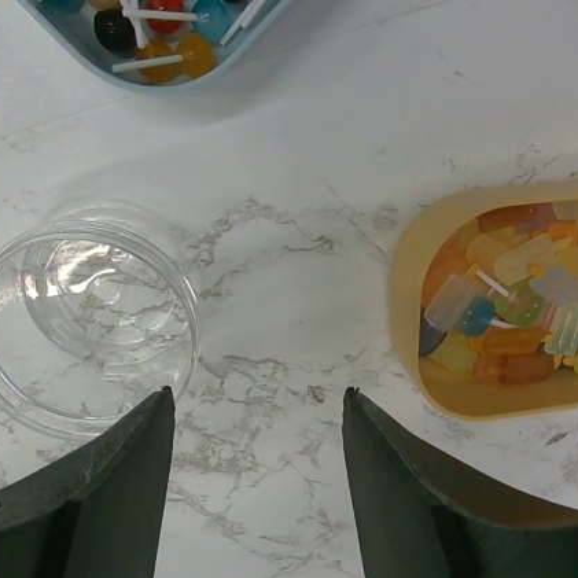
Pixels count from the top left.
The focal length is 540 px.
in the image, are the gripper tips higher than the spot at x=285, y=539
yes
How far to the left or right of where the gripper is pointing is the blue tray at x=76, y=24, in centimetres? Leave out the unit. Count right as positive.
-6.6
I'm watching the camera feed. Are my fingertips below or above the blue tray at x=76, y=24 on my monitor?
below
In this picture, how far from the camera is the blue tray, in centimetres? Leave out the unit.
19.5
